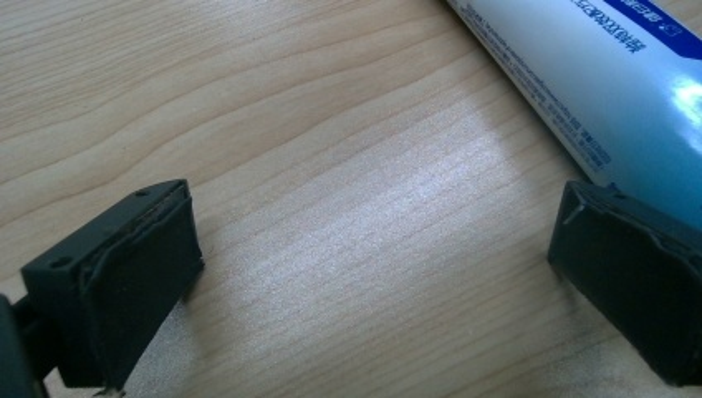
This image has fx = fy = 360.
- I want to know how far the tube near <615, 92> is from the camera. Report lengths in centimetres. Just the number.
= 8.8
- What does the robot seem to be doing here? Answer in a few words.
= Reaching toward an object
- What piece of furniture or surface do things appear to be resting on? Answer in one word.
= Table
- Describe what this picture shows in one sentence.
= Two black gripper jaws are open above a light wood-grain surface, with a blue and white tube with printed text lying at the upper right.
